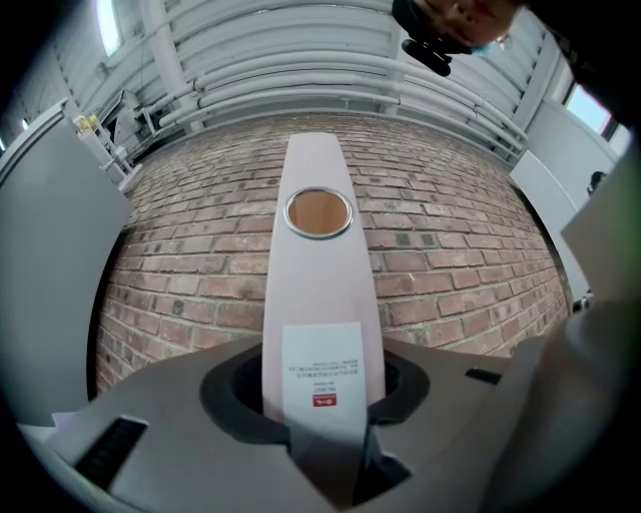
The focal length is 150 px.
Q1. depth of the spot at (450,193)
Give it in millimeters. A rough figure will do.
A1. around 462 mm

Q2. What's the camera depth reading for the spot at (410,197), in millimeters? A rough figure will do.
A2. around 435 mm

Q3. Depth estimate for the spot at (435,172), please. Give it in millimeters. A rough figure will do.
A3. around 525 mm

Q4. Find the depth of the spot at (232,308). Give it in millimeters. A rough figure will do.
A4. around 286 mm

